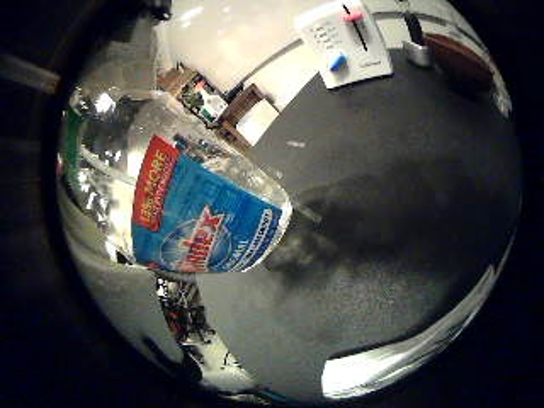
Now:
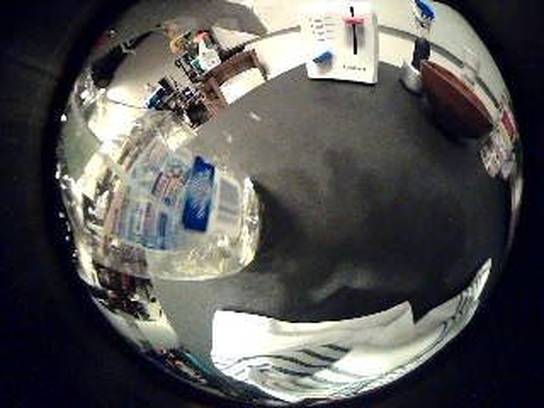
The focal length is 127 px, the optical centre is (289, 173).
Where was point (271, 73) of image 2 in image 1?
[278, 102]
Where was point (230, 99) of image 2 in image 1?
[249, 136]
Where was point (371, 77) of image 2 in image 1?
[388, 67]
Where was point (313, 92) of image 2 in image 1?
[339, 101]
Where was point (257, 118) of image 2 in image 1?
[299, 143]
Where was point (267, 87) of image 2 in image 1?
[290, 111]
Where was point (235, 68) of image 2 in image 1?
[243, 106]
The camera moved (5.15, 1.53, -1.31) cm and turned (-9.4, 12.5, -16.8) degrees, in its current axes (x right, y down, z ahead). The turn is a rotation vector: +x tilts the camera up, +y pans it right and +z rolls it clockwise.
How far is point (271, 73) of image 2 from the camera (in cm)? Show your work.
Match in image 1: (278, 102)
Lens distortion: too large to triangulate
Estimated depth ≈ 86.8 cm
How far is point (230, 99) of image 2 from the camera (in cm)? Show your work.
Match in image 1: (249, 136)
Lens distortion: too large to triangulate
Estimated depth ≈ 71.3 cm
